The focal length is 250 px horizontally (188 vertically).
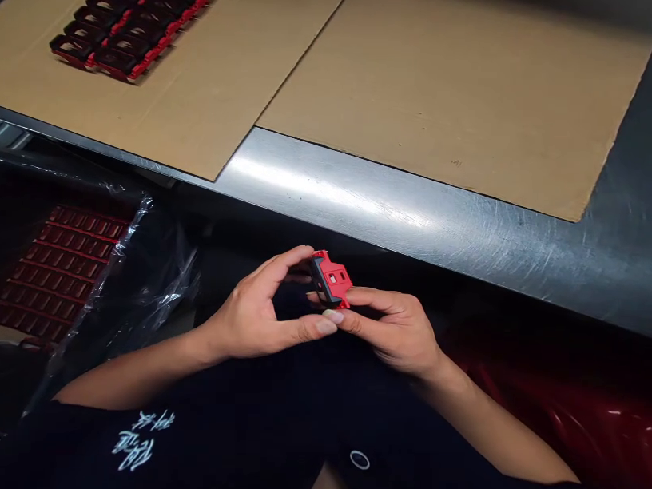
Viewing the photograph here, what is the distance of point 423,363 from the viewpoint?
0.785 ft

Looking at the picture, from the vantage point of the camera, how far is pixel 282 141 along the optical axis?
297 mm

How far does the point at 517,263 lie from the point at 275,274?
289mm

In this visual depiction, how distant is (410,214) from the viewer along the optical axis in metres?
0.320

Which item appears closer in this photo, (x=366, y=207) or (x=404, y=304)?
(x=404, y=304)

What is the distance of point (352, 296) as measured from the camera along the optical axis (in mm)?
231

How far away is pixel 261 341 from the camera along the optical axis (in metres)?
0.197

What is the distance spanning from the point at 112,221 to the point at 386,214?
62.7cm

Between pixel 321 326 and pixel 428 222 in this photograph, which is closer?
pixel 321 326

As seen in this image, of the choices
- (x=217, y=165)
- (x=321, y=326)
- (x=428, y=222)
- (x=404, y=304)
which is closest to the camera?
(x=321, y=326)

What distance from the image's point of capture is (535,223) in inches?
13.76

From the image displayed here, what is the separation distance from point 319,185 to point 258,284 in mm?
174

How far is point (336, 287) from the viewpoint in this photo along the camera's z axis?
216 mm

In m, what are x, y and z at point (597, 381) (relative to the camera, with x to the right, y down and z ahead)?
(0.627, 0.426, 0.776)

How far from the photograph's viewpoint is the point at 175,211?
454 mm

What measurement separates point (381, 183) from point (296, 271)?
174 millimetres

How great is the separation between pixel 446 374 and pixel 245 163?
34.3 cm

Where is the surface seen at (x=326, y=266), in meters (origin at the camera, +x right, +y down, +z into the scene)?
(-0.001, 0.024, 0.220)

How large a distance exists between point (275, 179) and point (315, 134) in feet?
0.296

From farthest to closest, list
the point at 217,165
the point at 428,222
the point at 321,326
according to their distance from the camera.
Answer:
the point at 428,222 → the point at 217,165 → the point at 321,326

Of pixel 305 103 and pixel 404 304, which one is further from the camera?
pixel 305 103

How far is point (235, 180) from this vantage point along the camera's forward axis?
290mm

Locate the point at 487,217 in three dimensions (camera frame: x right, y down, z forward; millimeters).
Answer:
(187, -44, 337)
